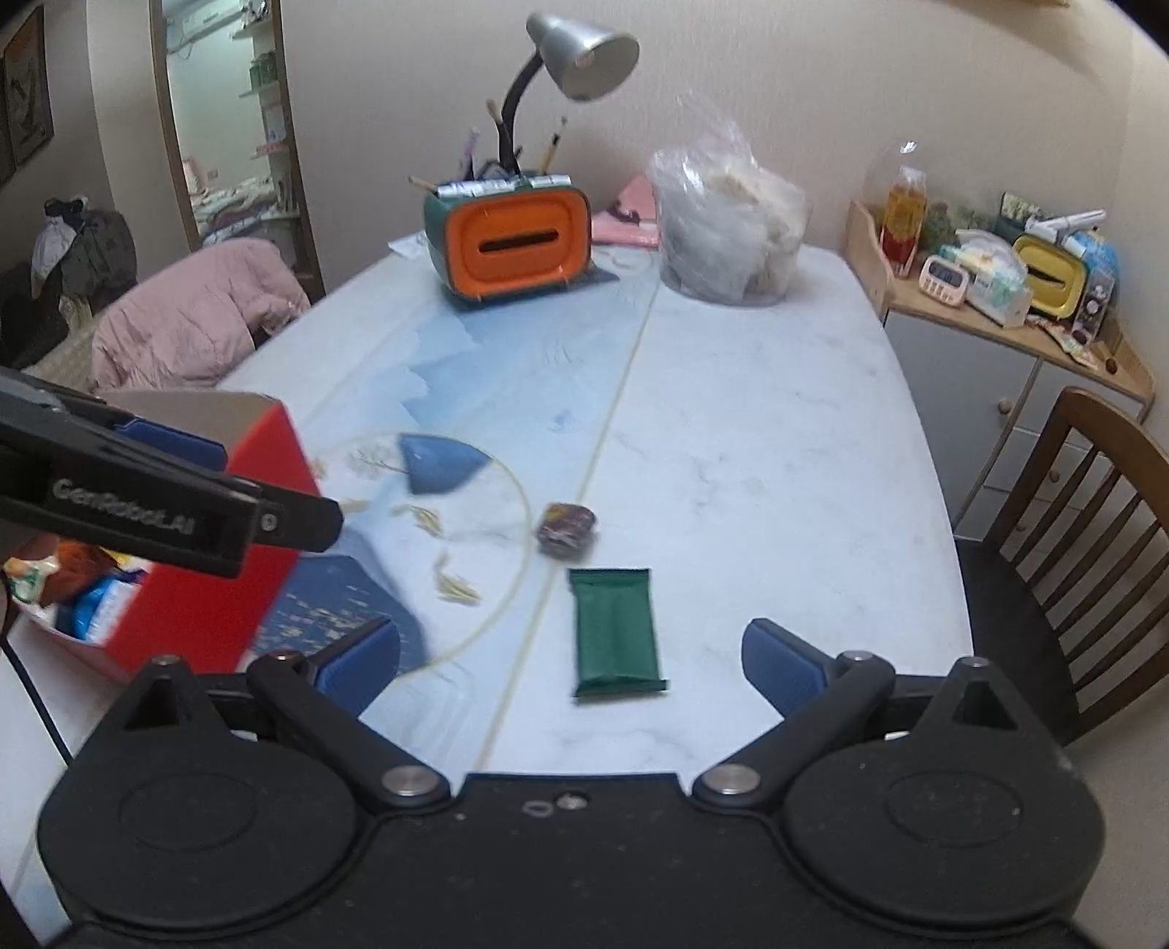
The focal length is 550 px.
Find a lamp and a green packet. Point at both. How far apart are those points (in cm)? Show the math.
Lamp: at (590, 60), depth ≈ 56.9 cm
Green packet: at (614, 617), depth ≈ 32.2 cm
Gap in the image plane ≈ 67.2 cm
Depth gap = 56.9 − 32.2 = 24.7 cm
Straight-line distance = √(gap in the image plane² + depth gap²) = √(67.2² + 24.7²) = 71.6 cm
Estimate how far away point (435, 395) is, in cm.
50.9
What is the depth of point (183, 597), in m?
0.248
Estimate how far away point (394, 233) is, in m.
1.125
